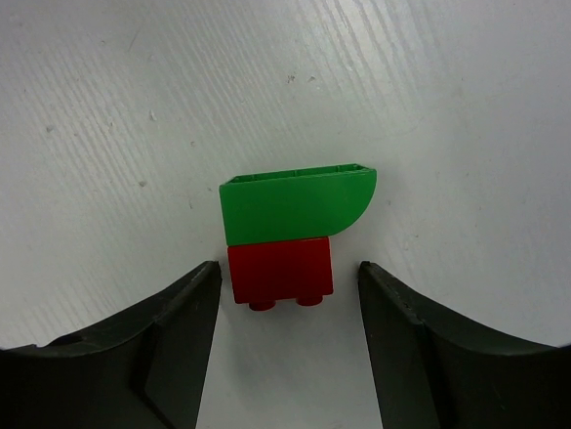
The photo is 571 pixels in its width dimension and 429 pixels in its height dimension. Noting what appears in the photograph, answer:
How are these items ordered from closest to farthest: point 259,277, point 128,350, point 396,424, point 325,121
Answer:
point 128,350
point 396,424
point 259,277
point 325,121

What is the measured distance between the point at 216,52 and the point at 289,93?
0.097 ft

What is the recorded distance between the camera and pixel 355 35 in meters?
0.135

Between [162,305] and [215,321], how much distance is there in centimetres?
4.7

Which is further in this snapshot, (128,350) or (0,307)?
(0,307)

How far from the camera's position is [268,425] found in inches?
6.47

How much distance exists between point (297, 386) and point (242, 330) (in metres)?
0.034

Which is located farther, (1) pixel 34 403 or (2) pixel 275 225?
(2) pixel 275 225

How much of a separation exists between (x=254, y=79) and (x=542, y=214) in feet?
0.396

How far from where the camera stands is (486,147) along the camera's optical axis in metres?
0.142

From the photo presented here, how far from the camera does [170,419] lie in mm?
91

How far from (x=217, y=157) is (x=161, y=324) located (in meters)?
0.073

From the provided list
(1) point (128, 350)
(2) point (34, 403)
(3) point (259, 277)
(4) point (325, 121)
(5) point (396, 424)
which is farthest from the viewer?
(4) point (325, 121)

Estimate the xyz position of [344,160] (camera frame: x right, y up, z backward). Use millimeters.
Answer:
(22, 20, -143)

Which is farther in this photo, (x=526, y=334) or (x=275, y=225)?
(x=526, y=334)

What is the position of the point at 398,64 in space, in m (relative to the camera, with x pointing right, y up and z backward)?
(0.040, 0.054, -0.136)

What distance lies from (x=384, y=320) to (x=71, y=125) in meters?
0.128

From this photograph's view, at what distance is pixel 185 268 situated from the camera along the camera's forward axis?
0.151 metres

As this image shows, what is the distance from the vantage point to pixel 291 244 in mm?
118

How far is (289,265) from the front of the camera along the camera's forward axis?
11.9 centimetres

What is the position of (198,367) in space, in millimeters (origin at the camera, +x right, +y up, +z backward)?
(-27, -47, -118)

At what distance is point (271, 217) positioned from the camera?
0.116 metres

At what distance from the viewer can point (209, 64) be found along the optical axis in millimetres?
137
